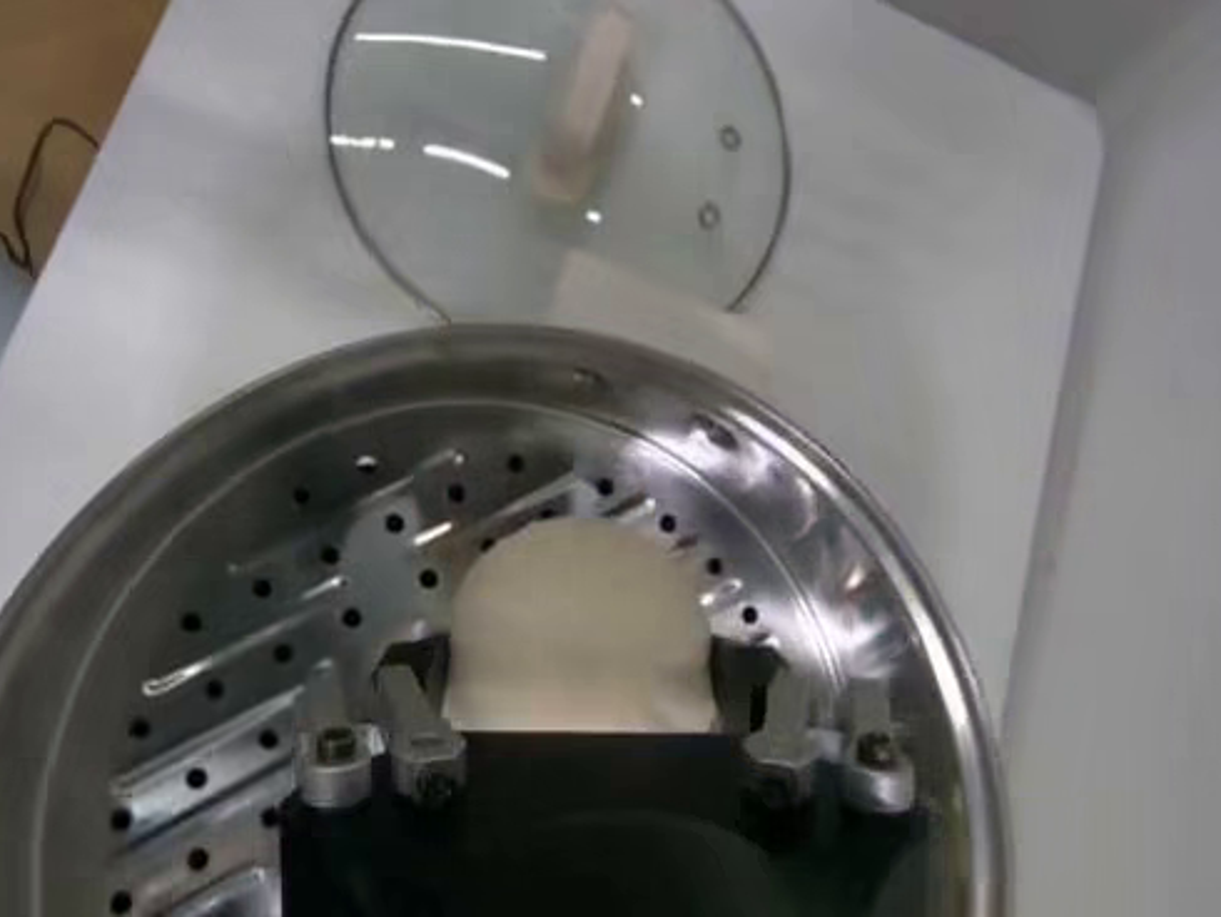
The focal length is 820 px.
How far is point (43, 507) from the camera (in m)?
0.40
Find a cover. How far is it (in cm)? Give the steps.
Pixel: (484, 125)
Endpoints: (332, 159), (788, 159)
Apparent span = 788 − 332 = 456 px
Real span ≈ 27.4 cm
Depth = focal length × real span / apparent span = 820 × 27.4 / 456 = 49.3 cm
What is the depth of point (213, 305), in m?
0.43
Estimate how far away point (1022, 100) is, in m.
0.56
